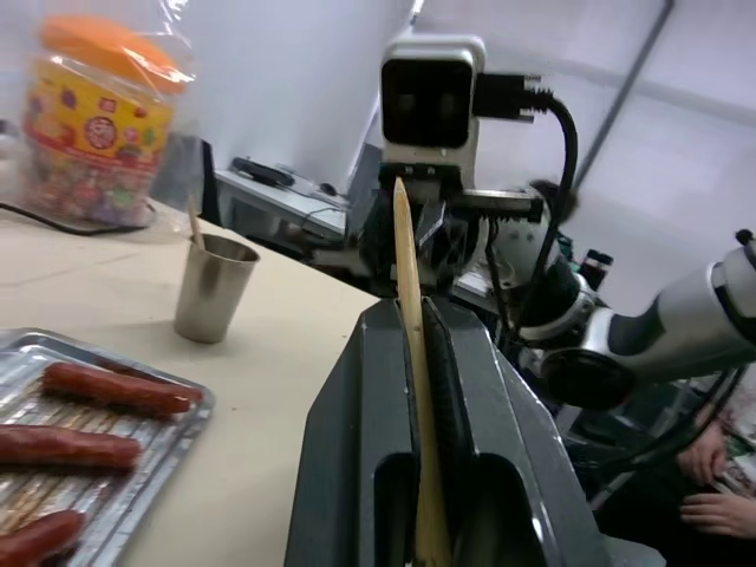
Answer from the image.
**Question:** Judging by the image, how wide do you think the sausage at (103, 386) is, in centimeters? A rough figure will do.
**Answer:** Approx. 2 centimeters

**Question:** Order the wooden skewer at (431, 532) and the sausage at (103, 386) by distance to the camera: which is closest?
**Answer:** The wooden skewer

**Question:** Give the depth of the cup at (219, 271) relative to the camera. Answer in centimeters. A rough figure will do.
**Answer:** Approx. 41 centimeters

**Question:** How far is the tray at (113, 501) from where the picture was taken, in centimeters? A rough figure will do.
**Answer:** Approx. 23 centimeters

